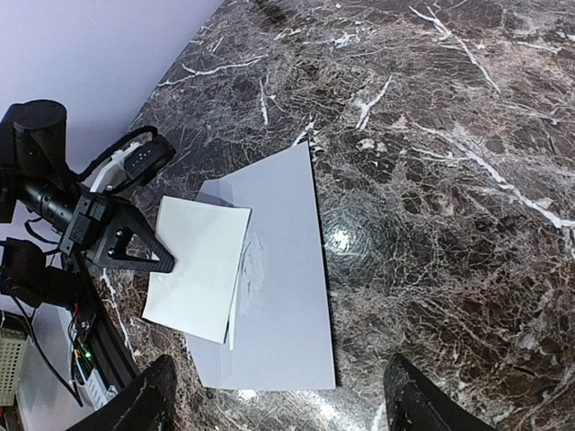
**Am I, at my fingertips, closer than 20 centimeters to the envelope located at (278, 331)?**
Yes

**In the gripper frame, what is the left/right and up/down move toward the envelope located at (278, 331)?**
Left by 0.1 centimeters, then down by 9.8 centimeters

